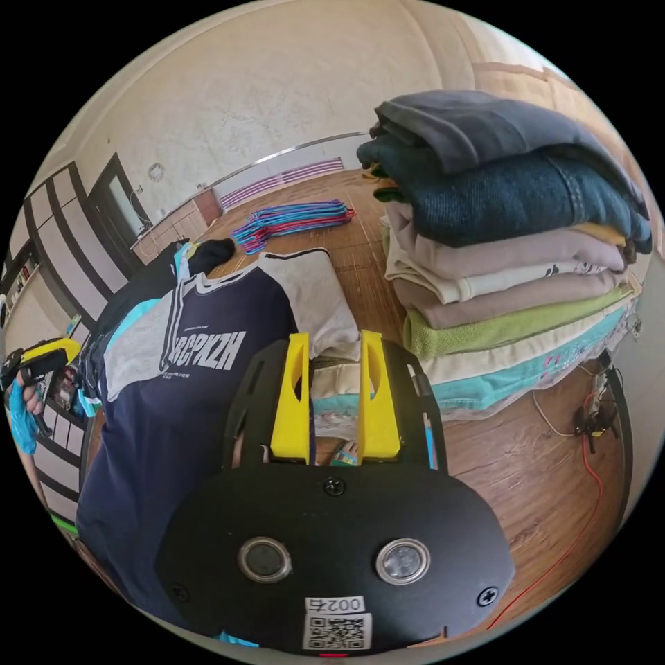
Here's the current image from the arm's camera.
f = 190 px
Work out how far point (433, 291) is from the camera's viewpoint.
about 186 millimeters

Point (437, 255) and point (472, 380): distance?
about 165 millimeters

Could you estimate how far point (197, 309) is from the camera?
about 364 millimeters

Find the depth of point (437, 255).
about 137 millimeters

